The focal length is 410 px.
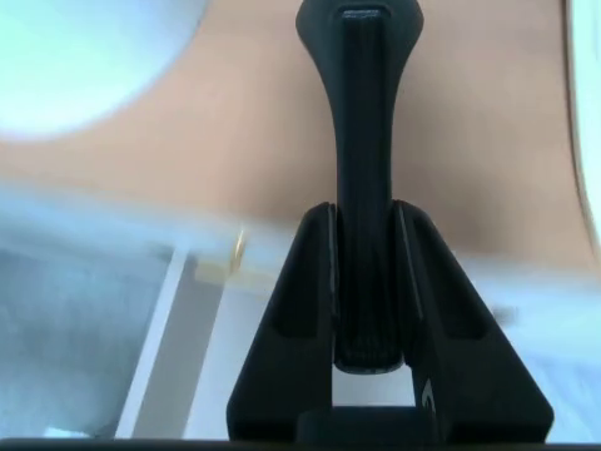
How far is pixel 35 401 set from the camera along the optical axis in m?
0.99

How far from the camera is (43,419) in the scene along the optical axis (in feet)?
3.20

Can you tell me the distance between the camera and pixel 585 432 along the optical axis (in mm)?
739

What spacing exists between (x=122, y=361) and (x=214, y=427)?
1.610ft

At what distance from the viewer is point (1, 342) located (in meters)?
1.04

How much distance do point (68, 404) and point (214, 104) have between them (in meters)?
1.02

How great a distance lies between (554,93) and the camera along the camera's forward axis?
17.7cm

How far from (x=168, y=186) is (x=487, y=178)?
0.14 metres

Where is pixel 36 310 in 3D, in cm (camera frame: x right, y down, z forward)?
(-63.4, 20.5, 103.8)

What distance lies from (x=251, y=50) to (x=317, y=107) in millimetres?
49

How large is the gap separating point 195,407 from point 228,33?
51.6 centimetres

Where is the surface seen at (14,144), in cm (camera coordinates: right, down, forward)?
(-14.0, -4.0, 21.1)

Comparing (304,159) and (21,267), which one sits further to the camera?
(21,267)

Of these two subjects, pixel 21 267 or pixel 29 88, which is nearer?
pixel 29 88

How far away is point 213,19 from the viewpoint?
22.3 cm

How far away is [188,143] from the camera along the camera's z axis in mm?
198

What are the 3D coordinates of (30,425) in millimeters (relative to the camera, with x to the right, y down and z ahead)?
(-610, 454, 976)

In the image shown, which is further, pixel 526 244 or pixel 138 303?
pixel 138 303

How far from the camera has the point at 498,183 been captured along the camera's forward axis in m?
0.17

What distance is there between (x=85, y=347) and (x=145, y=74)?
3.125ft

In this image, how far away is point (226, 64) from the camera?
211 millimetres
